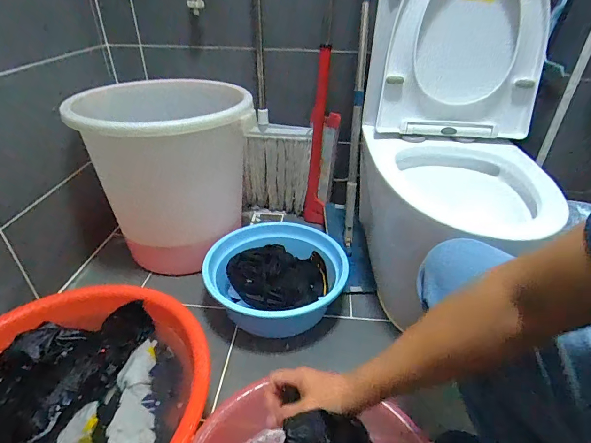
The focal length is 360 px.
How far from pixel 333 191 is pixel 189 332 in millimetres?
806

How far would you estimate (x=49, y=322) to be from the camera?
773mm

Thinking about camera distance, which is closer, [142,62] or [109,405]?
[109,405]

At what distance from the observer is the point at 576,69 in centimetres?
87.3

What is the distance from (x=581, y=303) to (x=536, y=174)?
0.711m

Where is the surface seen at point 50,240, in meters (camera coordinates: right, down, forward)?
(-0.705, 0.053, 1.024)

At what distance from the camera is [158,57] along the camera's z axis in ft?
4.156

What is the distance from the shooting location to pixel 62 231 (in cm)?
104.9

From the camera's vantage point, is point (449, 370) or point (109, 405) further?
point (109, 405)

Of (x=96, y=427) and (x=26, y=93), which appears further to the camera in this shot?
(x=26, y=93)

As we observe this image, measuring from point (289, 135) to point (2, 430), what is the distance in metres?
1.054

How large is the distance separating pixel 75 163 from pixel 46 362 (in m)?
0.595

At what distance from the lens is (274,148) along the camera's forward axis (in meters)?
1.321

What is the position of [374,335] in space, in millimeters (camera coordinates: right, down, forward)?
(208, 301, 941)

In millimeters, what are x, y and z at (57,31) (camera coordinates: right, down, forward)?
(-767, -614, 1147)

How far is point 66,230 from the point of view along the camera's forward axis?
105.6 cm

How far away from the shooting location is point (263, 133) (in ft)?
4.253

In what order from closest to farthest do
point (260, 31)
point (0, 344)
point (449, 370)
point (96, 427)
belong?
point (449, 370) < point (96, 427) < point (0, 344) < point (260, 31)

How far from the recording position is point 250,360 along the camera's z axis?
87.0 centimetres

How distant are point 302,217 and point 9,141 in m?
0.941

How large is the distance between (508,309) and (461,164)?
67.7 centimetres

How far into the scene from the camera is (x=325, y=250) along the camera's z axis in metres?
1.075

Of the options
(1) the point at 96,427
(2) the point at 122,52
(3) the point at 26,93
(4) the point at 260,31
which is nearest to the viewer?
(1) the point at 96,427
